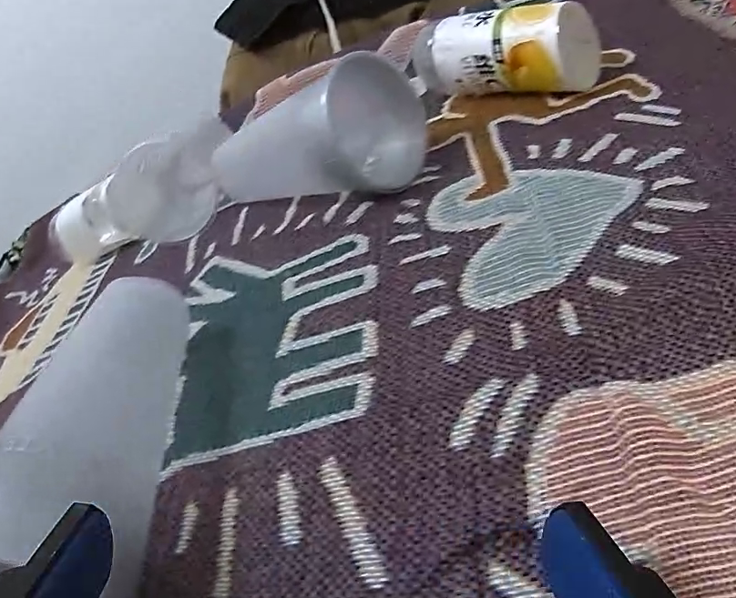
Guess how far the point at (626,448) is from the lens. Answer in centimeters. Answer: 15.1 centimeters
Depth order question: does the point at (62,155) come after the yellow-labelled bottle at (516,46) going away from the camera? Answer: yes
Would the point at (628,332) be farther from the viewpoint than the point at (527,544)? Answer: yes
